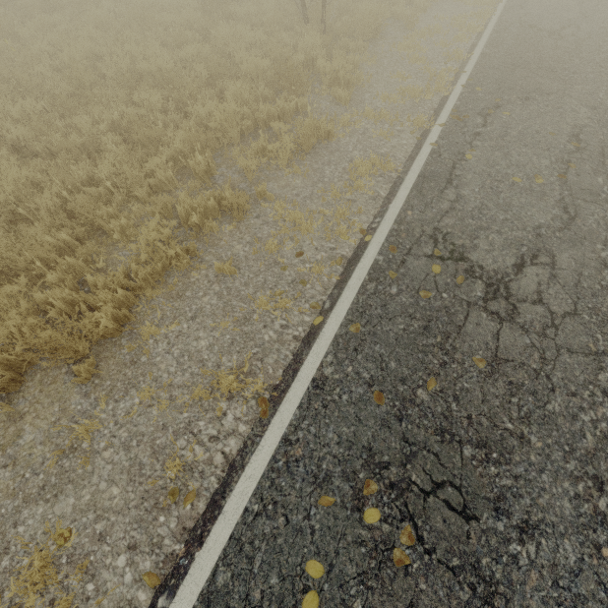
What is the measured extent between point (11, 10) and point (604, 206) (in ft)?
52.6

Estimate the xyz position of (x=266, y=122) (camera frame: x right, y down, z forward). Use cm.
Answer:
(-77, -367, 632)

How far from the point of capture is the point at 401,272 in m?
4.30

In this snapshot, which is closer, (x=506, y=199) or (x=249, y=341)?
(x=249, y=341)

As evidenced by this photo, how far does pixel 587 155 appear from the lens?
5713mm

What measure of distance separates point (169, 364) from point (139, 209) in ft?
9.88

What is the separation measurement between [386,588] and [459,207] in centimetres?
487

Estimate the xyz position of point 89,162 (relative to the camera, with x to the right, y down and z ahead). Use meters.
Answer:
(-4.01, -2.63, 5.80)

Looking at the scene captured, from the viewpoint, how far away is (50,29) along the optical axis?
841cm

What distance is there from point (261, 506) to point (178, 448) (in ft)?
3.40

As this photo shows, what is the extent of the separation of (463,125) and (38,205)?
25.4 ft

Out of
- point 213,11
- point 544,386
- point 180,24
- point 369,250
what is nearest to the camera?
point 544,386

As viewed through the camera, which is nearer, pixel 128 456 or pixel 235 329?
pixel 128 456

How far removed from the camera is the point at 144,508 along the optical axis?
297cm

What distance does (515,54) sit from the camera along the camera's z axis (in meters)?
8.14

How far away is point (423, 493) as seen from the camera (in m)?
2.89

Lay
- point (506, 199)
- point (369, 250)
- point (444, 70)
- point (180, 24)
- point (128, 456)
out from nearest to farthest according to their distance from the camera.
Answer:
point (128, 456)
point (369, 250)
point (506, 199)
point (444, 70)
point (180, 24)

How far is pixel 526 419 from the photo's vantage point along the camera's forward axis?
3234mm

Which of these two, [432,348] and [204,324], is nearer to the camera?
[432,348]

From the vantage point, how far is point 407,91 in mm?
7331

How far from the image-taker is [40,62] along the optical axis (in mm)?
7254

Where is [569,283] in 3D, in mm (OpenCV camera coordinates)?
(3474, -267, 4162)

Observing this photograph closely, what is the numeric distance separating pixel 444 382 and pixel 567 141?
5786mm
